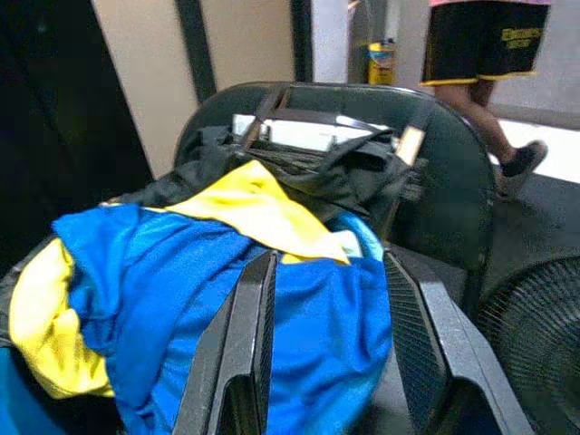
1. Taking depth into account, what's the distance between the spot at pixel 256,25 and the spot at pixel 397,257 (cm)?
approximately 86.9 centimetres
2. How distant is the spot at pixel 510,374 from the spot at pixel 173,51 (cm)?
approximately 76.7 centimetres
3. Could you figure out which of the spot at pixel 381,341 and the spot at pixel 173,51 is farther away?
the spot at pixel 173,51
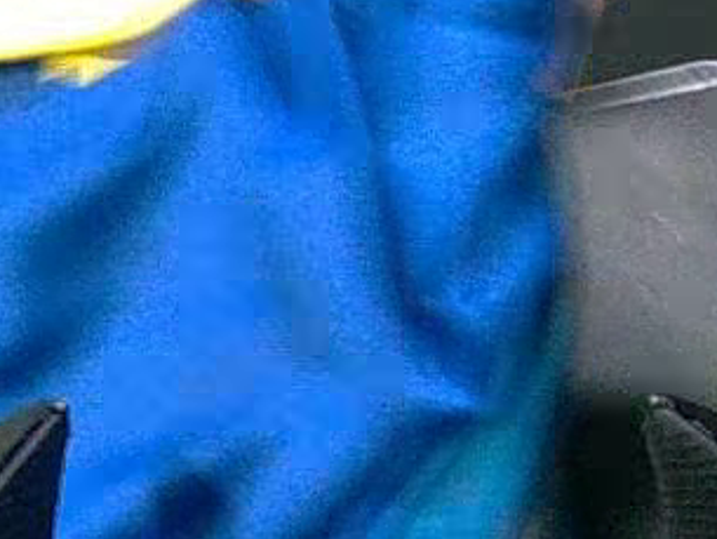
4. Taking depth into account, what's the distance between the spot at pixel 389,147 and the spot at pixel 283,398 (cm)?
approximately 4.5 centimetres
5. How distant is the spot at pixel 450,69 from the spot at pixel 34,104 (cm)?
approximately 7.7 centimetres
